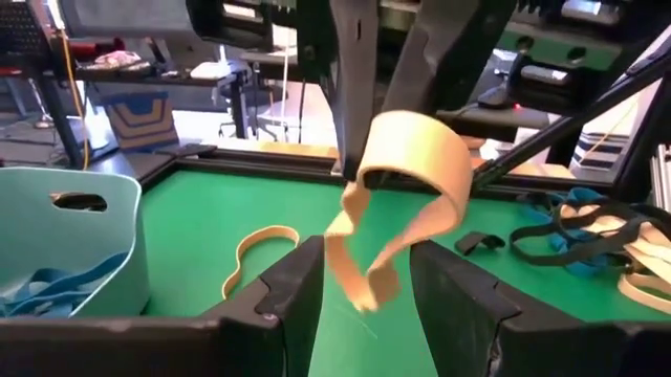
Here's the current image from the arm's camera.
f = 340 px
end effector tip to the teal basket seen at x=55, y=237 distance	37.2 cm.
